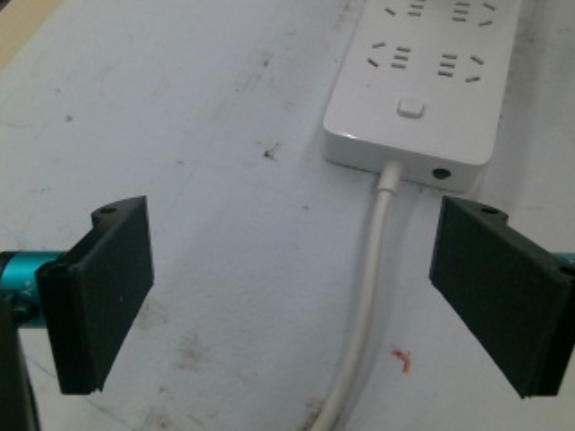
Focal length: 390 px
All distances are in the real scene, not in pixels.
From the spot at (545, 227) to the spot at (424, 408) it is 11.2 centimeters.
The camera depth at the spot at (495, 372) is 18.4 centimeters.
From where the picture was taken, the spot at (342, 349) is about 19.3 centimeters away.
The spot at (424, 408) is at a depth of 18.0 centimeters.
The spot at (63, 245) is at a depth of 23.1 centimeters.
